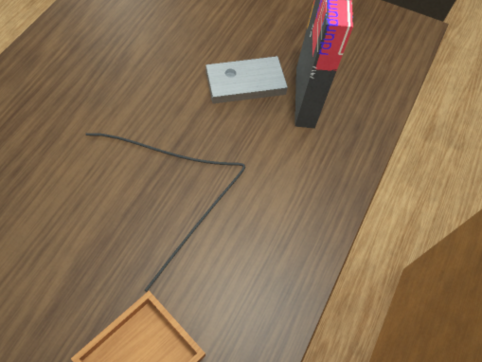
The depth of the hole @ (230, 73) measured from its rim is 0.3 inches.
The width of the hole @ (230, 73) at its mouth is 0.6 inches.
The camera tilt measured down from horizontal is 60°.
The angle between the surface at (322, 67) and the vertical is 0°.
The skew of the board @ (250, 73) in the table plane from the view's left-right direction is 11°.
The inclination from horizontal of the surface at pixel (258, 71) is 0°.
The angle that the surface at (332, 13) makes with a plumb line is 90°.
